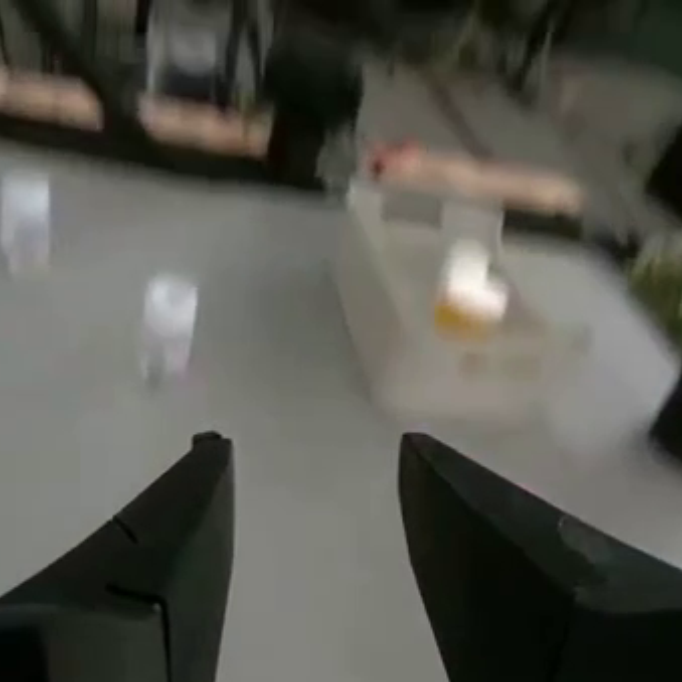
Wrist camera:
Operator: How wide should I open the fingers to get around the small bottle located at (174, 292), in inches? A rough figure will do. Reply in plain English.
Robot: The small bottle located at (174, 292) measures 1 inch across.
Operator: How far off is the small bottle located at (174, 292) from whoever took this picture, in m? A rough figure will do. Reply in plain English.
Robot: Measured from the camera, the small bottle located at (174, 292) is 0.40 metres away.
